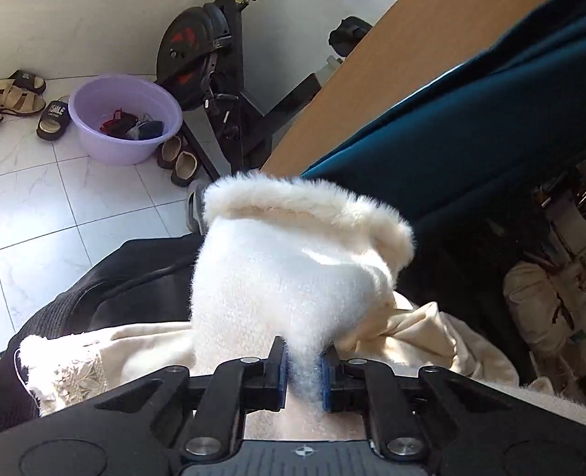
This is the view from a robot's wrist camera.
[request] Please report how much more distance separates the camera from the spot at (487, 153) than from the spot at (330, 323).
a: 28 cm
b: 39 cm
[reply] a: 28 cm
[request] In this picture, how far from the camera is the spot at (224, 284)?
a: 10 cm
b: 15 cm
c: 22 cm
[reply] b: 15 cm
[request] What's the spatial distance between the spot at (330, 323) and the spot at (272, 446)?
a: 7 cm
b: 4 cm
c: 10 cm
[reply] a: 7 cm
[request] Find the distance between the spot at (532, 164) and the spot at (224, 284).
a: 81 cm
b: 46 cm
c: 26 cm
[reply] b: 46 cm
